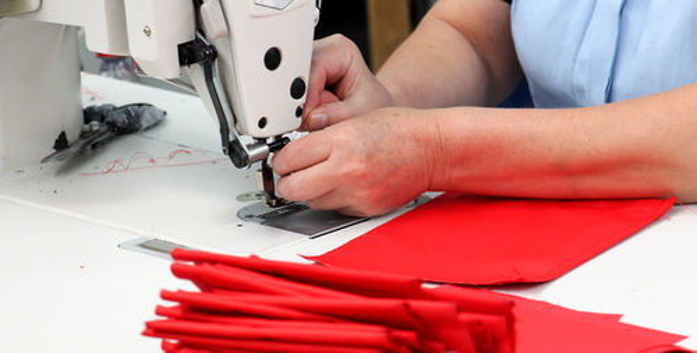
Pick the nearer of the spot at pixel (x=690, y=190) and the spot at pixel (x=437, y=34). the spot at pixel (x=690, y=190)
Based on this photo, what's the distance between the spot at pixel (x=529, y=0) and the red textile piece located at (x=495, y=237)? Answer in millimetres. Roughly is fine. Say it as you would aloud. two hundred forty-five millimetres
Pick the nearer of the spot at pixel (x=529, y=0) and the red textile piece located at (x=495, y=237). the red textile piece located at (x=495, y=237)
Estimate, in the real 3D scene, the distance from the spot at pixel (x=31, y=59) to the spot at pixel (x=690, y=190). Answer in millimetres. Roughly is fine. Say it as you would aloud. four hundred eighty-one millimetres
